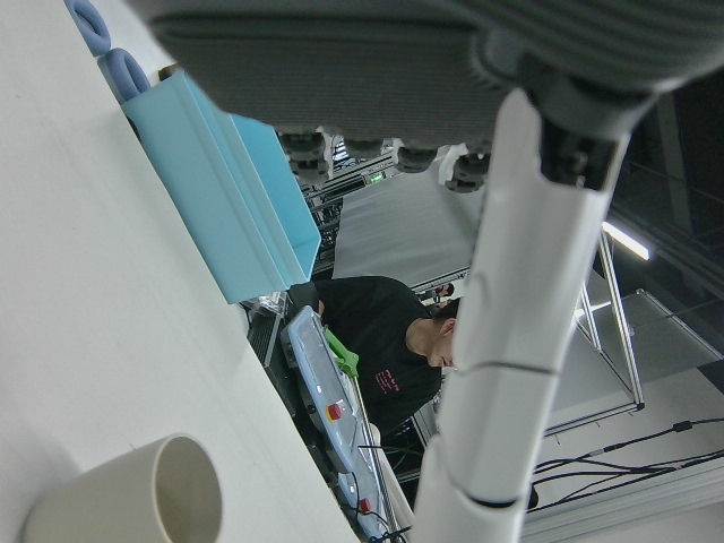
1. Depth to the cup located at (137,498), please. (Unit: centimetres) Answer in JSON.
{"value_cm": 30.1}
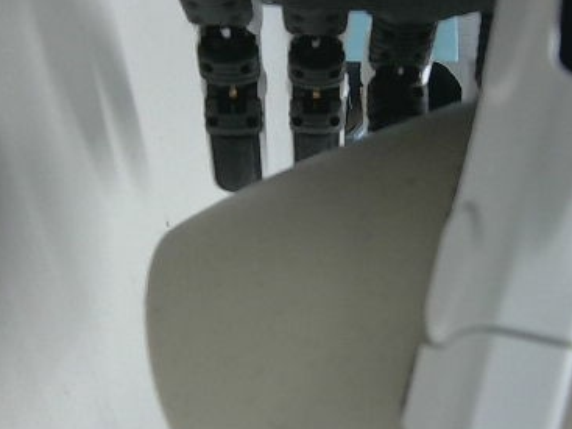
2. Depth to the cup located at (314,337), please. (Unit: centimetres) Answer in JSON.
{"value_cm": 11.0}
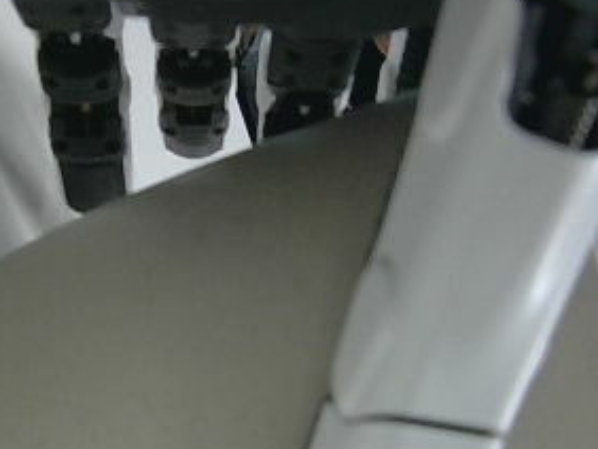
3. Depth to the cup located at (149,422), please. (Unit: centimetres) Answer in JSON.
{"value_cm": 13.8}
